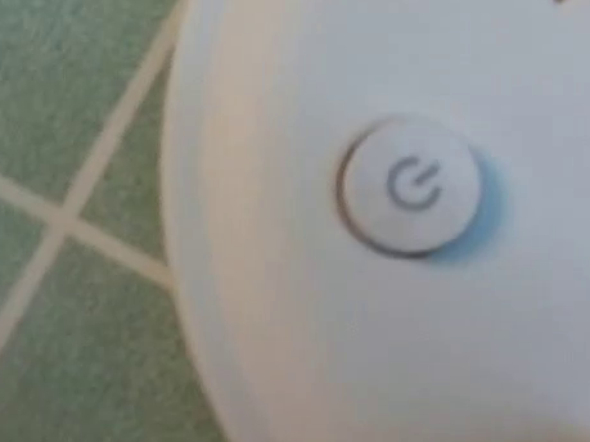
the power-symbol button at (414, 185) camera distance (mm): 120
the surface at (519, 10) distance from viewpoint (mm): 123
depth of the surface at (136, 76) (mm): 152
3D dist the power-symbol button at (414, 185) to the surface at (306, 26) (mm): 20
the surface at (306, 26) observed depth (mm): 123
range to the surface at (401, 112) (mm): 122
